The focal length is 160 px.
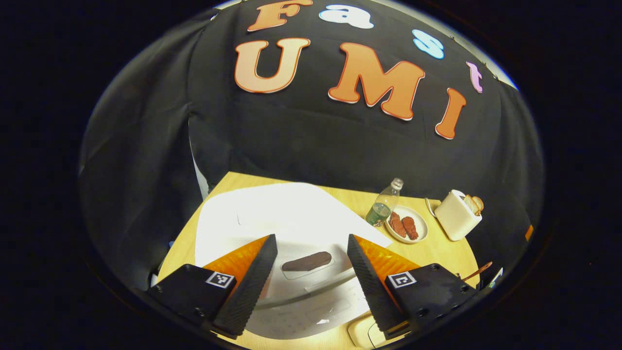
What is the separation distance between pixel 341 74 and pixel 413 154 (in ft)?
1.612

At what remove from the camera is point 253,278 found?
0.264 ft

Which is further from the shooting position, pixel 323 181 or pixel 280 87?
pixel 323 181

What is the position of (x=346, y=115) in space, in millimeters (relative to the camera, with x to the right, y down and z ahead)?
(139, -262, 538)

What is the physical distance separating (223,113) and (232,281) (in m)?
0.775

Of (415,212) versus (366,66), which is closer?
(366,66)

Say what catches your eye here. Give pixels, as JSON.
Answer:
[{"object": "dark brown button", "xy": [306, 262]}]

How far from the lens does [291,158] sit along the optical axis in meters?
0.679

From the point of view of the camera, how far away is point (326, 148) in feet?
2.060

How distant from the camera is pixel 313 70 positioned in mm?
444

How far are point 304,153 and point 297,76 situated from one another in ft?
1.203

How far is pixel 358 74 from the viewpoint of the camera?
0.427 meters

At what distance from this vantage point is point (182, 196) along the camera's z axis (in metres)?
0.685

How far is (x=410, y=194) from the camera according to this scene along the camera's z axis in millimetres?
721

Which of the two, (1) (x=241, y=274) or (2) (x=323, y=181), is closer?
(1) (x=241, y=274)

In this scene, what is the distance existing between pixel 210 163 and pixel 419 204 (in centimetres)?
115.2

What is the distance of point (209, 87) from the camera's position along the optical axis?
50.9 cm

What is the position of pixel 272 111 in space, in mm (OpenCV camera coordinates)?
(-147, -296, 561)
